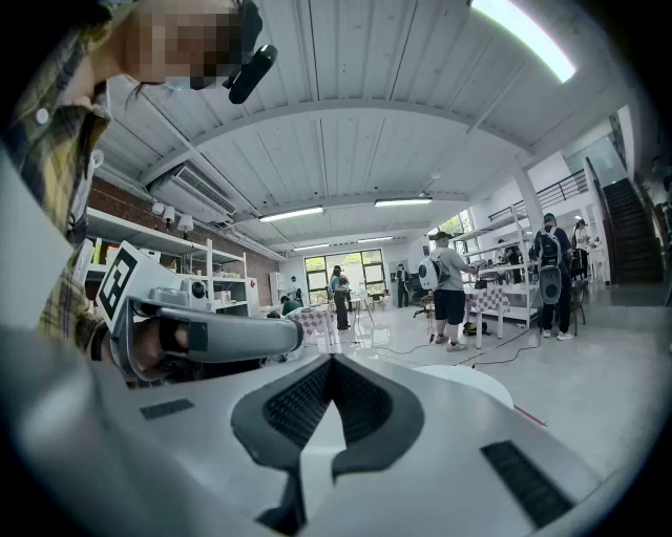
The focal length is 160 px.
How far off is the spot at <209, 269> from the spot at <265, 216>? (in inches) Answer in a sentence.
Measured point to point, the spot at <265, 216> and the spot at <209, 269> are 52.2 inches apart.
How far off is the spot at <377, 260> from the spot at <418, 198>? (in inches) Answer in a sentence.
Measured point to point, the spot at <418, 198> and the spot at <377, 260> are 106.4 inches apart.
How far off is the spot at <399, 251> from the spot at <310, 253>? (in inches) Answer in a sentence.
Measured point to point, the spot at <310, 253> and the spot at <399, 251> are 117.6 inches apart.
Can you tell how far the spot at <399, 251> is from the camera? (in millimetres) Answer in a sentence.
The spot at <399, 251> has a depth from the camera of 5133 millimetres.
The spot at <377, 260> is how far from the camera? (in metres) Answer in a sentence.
From where the picture was taken, the spot at <377, 260> is about 5.138 metres away.
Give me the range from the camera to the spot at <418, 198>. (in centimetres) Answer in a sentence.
In camera coordinates, the spot at <418, 198> has a depth of 261.6 centimetres.
